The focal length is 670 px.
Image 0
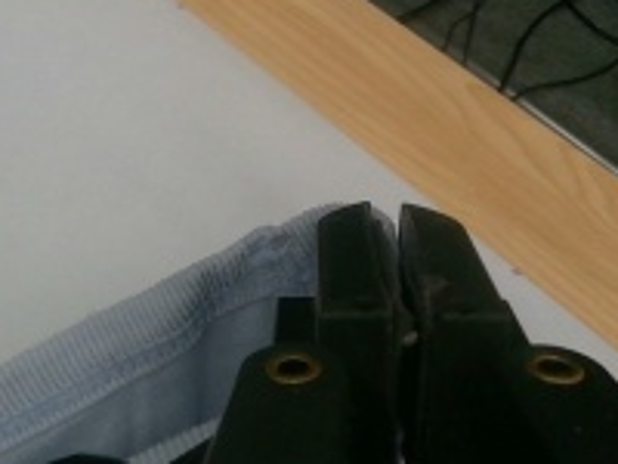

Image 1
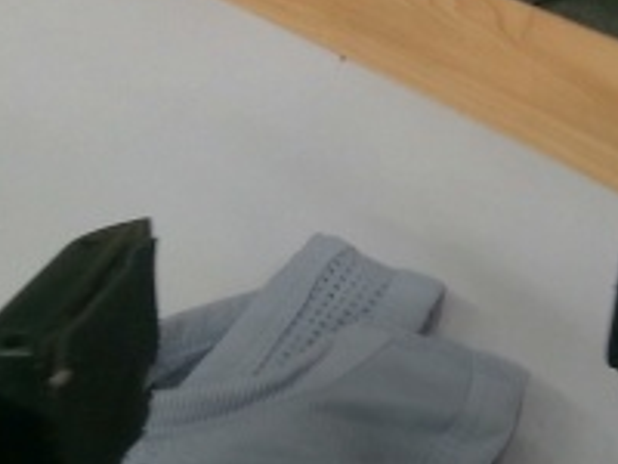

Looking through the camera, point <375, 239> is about 23.9cm away.
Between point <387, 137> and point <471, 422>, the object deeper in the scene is point <387, 137>.
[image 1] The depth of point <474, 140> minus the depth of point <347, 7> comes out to -7.9cm.
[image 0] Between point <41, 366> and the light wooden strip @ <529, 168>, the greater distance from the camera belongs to the light wooden strip @ <529, 168>.
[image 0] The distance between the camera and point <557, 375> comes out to 7.3cm.
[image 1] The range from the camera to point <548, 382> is 20.5cm.
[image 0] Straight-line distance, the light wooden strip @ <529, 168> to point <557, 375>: 26.1cm.
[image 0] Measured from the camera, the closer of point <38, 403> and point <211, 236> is point <38, 403>.
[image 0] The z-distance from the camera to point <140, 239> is 25.0cm.
